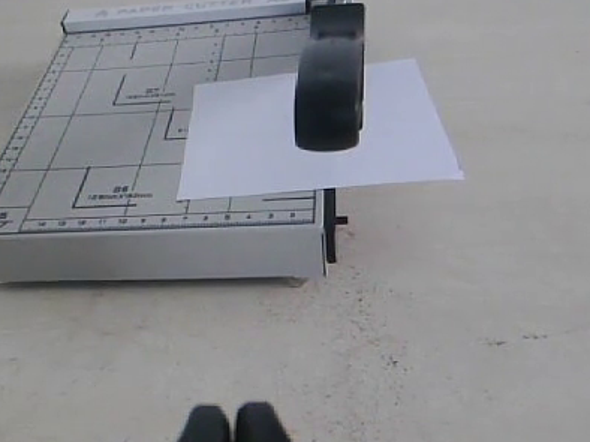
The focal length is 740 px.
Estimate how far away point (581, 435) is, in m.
0.28
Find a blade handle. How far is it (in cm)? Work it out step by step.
Location: (330, 74)
Opposite edges: (296, 74), (362, 75)
Apparent size = sqrt((362 - 296)**2 + (75 - 74)**2) = 66 px
Real size ~ 1.8 cm
Distance = focal length * real size / apparent size = 740 * 1.8 / 66 = 20.2 cm
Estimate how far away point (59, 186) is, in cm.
37.4
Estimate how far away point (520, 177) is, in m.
0.39
